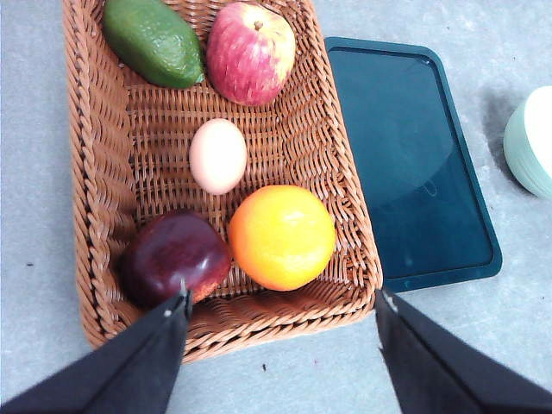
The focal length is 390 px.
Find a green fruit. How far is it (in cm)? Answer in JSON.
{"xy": [150, 38], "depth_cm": 28.7}
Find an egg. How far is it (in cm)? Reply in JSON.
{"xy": [217, 148], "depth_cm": 29.0}
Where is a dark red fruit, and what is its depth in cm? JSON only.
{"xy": [178, 246], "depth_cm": 23.8}
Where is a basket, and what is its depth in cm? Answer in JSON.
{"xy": [133, 127], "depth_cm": 31.2}
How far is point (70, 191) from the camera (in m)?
0.294
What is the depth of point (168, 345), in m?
0.104
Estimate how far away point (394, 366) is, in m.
0.109
